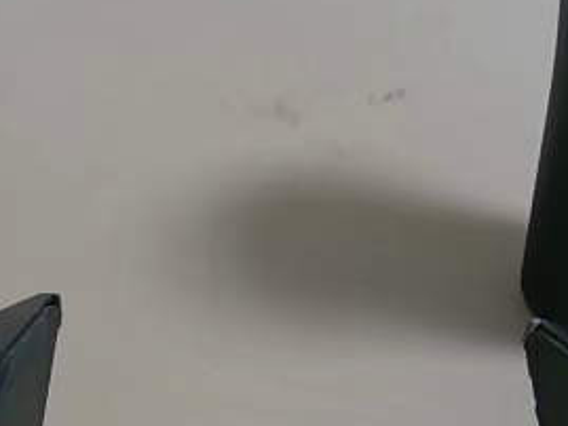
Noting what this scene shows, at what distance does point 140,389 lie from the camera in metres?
0.285

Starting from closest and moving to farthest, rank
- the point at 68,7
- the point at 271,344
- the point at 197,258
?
the point at 271,344 < the point at 197,258 < the point at 68,7

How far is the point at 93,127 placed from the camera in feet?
1.361

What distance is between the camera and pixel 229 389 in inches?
11.19

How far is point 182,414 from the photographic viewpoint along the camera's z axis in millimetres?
276

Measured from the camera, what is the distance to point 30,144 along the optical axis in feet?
1.324

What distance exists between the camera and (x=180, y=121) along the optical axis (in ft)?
1.369

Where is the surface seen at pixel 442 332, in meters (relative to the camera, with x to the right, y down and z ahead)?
(0.056, 0.043, 0.299)

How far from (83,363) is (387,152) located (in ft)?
0.573

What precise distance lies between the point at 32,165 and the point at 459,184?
0.195 m

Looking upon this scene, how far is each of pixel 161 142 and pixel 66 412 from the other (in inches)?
6.49

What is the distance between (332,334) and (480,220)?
87 millimetres

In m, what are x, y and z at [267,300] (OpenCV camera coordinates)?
(-0.007, 0.034, 0.317)

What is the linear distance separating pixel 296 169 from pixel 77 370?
5.67 inches

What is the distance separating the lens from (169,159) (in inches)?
15.50

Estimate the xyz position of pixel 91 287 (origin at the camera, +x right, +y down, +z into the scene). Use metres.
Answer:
(-0.076, 0.030, 0.324)

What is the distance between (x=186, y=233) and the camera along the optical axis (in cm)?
35.1

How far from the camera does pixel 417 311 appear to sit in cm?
30.9

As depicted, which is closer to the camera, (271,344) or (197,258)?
(271,344)

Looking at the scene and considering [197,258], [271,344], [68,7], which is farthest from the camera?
[68,7]

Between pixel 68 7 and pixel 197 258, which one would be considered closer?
pixel 197 258

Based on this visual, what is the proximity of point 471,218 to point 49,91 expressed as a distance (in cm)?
23.2
